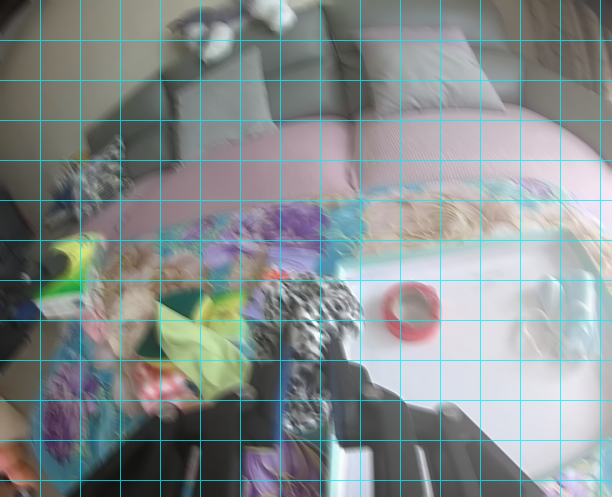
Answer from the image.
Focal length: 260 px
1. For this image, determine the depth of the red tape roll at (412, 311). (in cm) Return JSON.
{"value_cm": 22.4}
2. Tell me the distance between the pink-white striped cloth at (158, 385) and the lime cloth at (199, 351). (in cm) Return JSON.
{"value_cm": 6.2}
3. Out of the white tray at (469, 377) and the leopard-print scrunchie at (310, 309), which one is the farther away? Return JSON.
{"value": "white tray"}
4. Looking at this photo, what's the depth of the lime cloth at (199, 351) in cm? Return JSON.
{"value_cm": 21.3}
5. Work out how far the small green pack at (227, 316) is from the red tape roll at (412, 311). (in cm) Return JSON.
{"value_cm": 18.8}
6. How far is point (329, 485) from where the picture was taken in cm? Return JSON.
{"value_cm": 11.8}
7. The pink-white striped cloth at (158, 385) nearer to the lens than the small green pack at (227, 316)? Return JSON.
{"value": true}
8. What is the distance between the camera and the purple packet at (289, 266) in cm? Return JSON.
{"value_cm": 29.1}
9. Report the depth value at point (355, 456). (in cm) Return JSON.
{"value_cm": 14.9}
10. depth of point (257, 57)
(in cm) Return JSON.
{"value_cm": 76.9}
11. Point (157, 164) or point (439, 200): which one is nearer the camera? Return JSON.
{"value": "point (439, 200)"}
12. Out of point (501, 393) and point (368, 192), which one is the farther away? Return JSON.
{"value": "point (368, 192)"}
